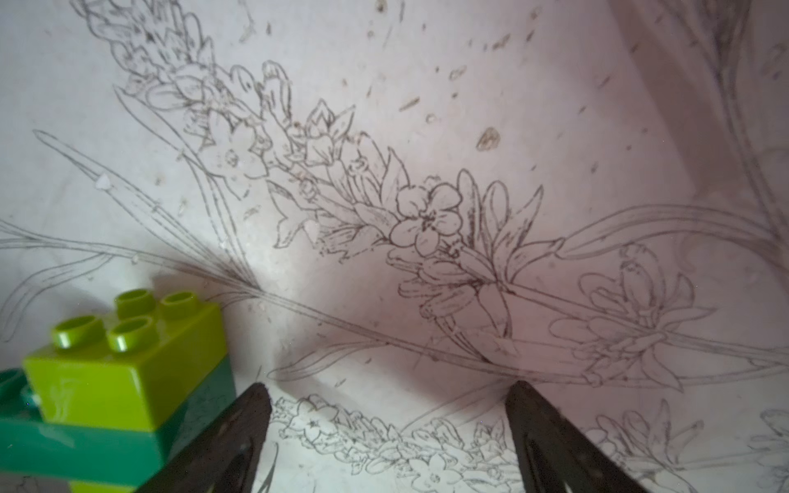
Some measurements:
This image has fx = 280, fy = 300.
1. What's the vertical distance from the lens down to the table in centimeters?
8.4
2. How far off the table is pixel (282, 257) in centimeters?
0.0
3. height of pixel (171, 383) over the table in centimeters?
2.4
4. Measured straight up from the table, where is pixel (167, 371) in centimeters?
2.4
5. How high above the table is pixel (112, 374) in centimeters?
3.1
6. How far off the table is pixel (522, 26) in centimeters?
0.0
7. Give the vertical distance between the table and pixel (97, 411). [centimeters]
3.2
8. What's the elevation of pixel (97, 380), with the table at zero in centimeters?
3.1
